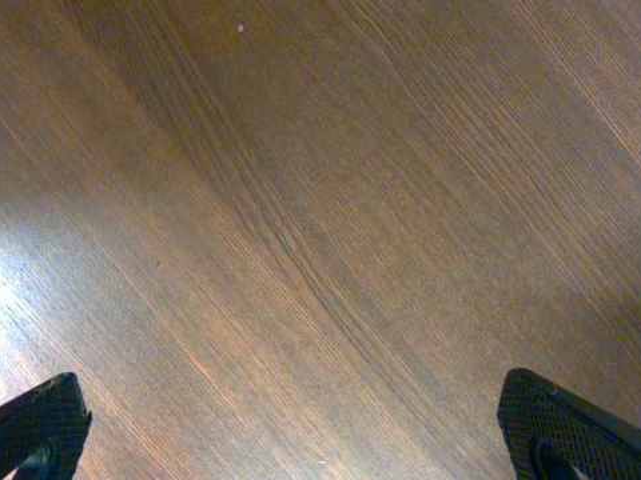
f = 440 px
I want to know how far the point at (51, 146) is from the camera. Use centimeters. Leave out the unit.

34.2

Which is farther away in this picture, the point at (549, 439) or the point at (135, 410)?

point at (135, 410)

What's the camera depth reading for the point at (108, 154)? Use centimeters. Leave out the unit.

34.3

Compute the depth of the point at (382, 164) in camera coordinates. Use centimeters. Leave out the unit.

34.9

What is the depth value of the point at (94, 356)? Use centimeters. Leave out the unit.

34.2

